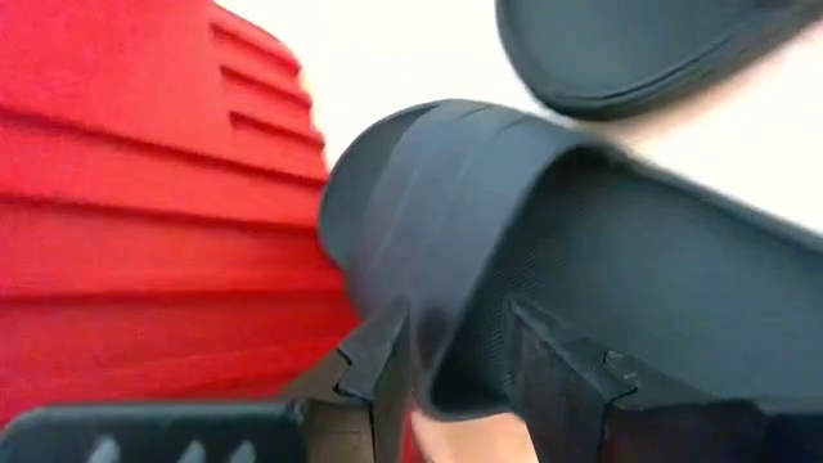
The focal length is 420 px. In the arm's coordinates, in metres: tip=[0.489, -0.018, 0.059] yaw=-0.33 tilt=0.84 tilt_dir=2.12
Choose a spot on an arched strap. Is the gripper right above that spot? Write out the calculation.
Arched strap: pixel (453, 206)
Where the gripper would land: (550, 304)
Gap right in the image ≈ -0.009 m
Gap up in the image ≈ 0.032 m
Image right, in the arm's axes = (cos(yaw), sin(yaw)) = (cos(-0.33), sin(-0.33)) = (0.946, -0.324)
Image up, in the arm's axes = (-sin(yaw), cos(yaw)) = (0.324, 0.946)
Move = gap right * image right + gap up * image up = -0.009 * (0.946, -0.324) + 0.032 * (0.324, 0.946) = (0.002, 0.033) m
Goal = tip + move = (0.489, -0.018) + (0.002, 0.033) = (0.491, 0.015) m
Length of the move = sqrt(0.002^2 + 0.033^2) = 0.033 m
Lined up (within 0.02 m)? 0.033 >= 0.02, so no
